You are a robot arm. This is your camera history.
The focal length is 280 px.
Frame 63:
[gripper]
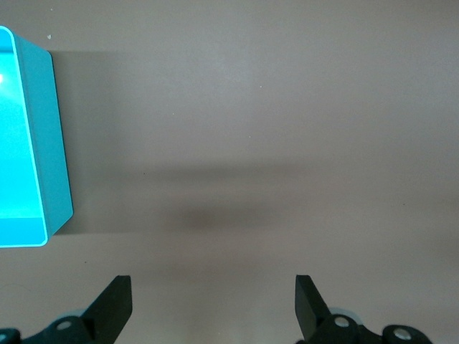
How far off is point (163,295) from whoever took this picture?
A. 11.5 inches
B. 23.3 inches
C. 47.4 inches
B.
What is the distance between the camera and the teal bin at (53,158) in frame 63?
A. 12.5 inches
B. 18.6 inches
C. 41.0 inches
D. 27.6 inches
B.
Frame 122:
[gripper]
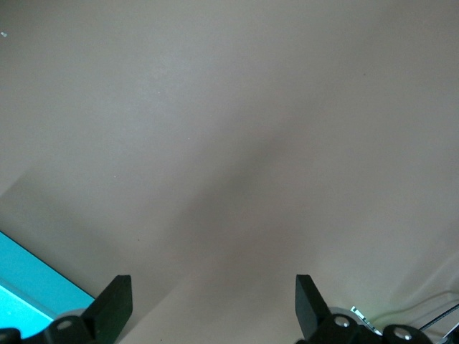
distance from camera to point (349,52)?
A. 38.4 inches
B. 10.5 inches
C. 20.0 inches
C.
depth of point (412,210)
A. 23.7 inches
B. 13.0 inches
A.
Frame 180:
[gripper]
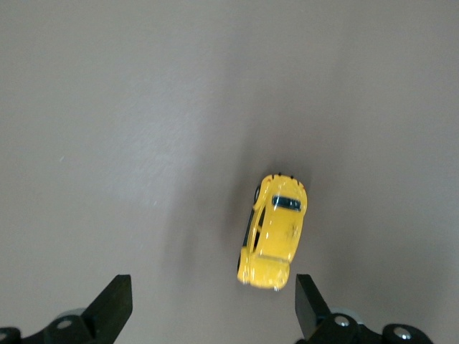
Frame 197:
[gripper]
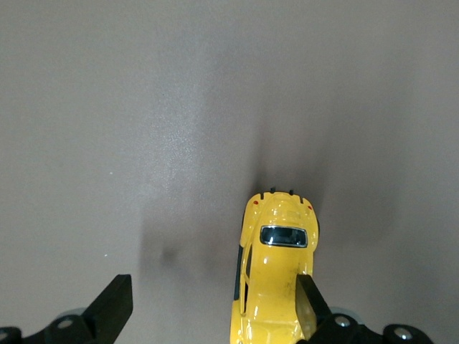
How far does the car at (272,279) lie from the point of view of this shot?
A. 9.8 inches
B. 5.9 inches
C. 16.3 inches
B.
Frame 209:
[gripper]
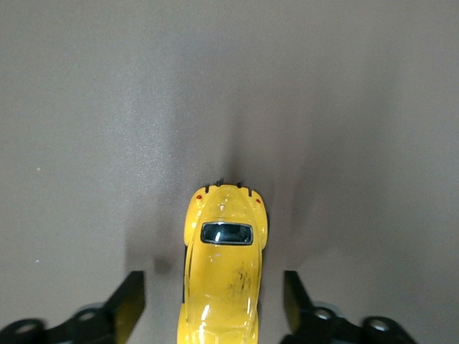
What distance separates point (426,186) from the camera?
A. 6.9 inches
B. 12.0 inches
A.
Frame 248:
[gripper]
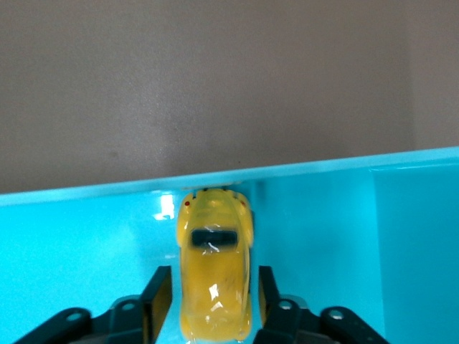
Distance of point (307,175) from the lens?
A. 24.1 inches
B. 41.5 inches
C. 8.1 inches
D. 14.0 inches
C.
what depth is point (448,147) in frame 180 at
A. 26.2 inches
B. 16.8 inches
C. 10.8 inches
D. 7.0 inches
C.
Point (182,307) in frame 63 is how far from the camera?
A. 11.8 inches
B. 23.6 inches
B.
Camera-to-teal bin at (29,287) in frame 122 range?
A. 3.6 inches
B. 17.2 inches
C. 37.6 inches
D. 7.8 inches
B.
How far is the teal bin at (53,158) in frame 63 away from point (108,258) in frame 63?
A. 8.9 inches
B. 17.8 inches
A.
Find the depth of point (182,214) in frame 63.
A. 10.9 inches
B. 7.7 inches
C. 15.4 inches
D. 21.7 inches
D.
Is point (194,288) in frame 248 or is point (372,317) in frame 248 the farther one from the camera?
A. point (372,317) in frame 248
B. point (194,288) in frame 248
A.
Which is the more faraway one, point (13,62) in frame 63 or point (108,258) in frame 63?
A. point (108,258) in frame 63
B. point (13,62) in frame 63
A.
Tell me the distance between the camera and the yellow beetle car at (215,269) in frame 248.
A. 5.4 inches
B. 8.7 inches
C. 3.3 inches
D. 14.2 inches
A.
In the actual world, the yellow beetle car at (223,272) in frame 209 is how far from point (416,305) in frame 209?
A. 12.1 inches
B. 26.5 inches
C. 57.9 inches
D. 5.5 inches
D.
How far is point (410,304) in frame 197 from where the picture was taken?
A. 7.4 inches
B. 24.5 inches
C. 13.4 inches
A.
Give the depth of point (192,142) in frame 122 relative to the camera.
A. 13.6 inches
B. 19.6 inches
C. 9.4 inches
B.
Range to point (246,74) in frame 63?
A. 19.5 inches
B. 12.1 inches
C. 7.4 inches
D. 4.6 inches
A.
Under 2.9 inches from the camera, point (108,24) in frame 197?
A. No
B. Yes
A.
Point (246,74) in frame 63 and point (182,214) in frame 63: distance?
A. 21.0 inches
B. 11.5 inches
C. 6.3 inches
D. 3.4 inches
B.
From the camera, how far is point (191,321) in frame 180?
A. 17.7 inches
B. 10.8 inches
B.
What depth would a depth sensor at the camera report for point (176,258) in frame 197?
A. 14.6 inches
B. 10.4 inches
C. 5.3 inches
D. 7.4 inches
D.
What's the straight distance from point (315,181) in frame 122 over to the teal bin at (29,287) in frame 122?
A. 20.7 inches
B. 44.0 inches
A.
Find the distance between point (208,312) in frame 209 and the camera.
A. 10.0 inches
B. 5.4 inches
B.
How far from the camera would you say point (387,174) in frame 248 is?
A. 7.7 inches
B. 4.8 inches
A.
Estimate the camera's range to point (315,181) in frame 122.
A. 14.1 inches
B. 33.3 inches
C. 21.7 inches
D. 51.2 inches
C.
